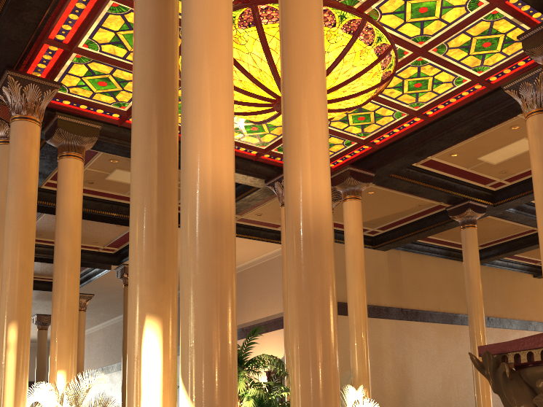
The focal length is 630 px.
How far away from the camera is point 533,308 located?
20.6 metres

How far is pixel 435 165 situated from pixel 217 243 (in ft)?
30.3

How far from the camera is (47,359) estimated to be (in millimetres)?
33715

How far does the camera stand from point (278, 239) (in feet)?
53.3

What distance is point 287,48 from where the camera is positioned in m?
5.04

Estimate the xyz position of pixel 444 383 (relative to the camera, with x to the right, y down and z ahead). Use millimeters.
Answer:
(4957, 5059, 17108)

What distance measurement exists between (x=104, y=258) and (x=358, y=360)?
927 cm

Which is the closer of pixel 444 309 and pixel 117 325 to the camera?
pixel 444 309

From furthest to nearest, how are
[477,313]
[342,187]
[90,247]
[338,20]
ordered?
[90,247], [477,313], [342,187], [338,20]

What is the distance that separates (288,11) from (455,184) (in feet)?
29.5

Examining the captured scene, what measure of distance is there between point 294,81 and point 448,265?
1493 cm

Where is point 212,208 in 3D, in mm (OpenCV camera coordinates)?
(-362, 37, 4066)

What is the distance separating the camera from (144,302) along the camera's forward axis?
4553 millimetres

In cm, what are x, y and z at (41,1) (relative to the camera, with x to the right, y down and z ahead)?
(-243, -208, 742)

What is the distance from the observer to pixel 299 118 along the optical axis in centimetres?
480

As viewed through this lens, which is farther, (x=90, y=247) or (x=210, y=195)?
(x=90, y=247)

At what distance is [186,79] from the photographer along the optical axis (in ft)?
14.5

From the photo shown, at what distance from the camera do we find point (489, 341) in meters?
18.8

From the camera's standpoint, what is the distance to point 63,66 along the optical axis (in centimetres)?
906

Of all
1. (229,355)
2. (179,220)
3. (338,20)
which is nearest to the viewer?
(229,355)

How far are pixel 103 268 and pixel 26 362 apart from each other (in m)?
10.5

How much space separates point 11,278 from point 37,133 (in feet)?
6.41

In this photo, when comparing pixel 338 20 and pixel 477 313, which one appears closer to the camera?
pixel 338 20
